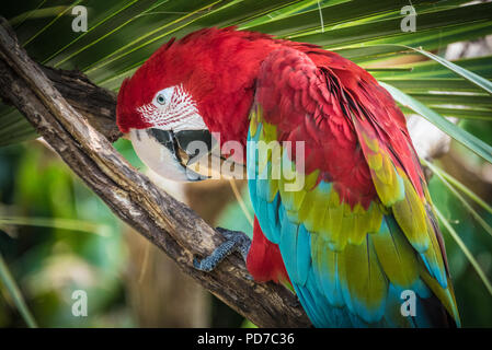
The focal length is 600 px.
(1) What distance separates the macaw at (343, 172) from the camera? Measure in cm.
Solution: ~59 cm
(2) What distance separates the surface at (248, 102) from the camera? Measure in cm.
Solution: ~64 cm
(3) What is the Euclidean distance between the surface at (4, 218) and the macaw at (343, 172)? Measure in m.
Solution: ~0.42 m
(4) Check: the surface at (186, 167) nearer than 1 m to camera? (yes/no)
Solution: yes
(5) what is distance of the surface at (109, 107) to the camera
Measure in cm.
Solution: ~71 cm
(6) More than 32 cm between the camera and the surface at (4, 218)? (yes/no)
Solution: yes
